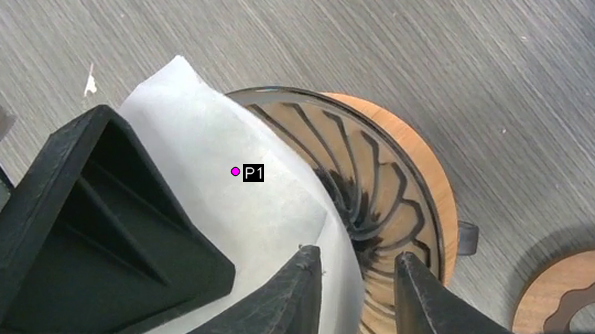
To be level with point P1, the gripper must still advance 30 mm.
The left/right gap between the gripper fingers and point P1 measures 41 mm to the left.
